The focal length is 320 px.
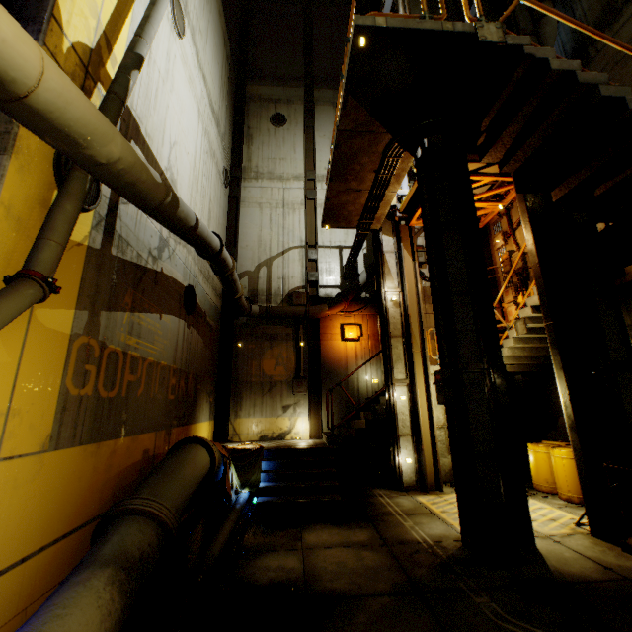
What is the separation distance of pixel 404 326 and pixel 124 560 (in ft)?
28.9

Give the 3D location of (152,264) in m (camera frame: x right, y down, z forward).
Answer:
(-3.31, -1.05, 6.39)

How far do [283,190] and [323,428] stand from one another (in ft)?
34.2

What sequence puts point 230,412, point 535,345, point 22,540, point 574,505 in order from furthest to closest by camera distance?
1. point 230,412
2. point 535,345
3. point 574,505
4. point 22,540

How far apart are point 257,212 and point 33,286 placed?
11853mm

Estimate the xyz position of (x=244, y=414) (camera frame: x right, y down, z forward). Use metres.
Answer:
(-2.66, 3.64, 11.72)

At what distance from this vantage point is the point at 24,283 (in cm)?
293

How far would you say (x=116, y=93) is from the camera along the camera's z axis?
14.2 ft

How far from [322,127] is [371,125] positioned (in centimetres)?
1018

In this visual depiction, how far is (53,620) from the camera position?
2482 mm

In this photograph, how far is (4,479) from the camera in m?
3.11

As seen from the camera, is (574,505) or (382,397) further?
(382,397)

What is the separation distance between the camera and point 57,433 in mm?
3816

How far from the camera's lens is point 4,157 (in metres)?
3.16

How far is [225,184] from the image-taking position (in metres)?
13.0

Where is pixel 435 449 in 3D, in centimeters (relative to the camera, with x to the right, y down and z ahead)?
(349, 390, 920)

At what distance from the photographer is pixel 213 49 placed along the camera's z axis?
37.2ft

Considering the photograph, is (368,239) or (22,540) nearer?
(22,540)

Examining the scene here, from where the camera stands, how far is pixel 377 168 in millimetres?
8039

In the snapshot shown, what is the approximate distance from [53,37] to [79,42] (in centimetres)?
56

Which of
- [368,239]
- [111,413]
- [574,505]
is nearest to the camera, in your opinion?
[111,413]

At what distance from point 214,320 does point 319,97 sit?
1276 centimetres

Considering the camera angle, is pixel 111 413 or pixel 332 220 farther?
pixel 332 220
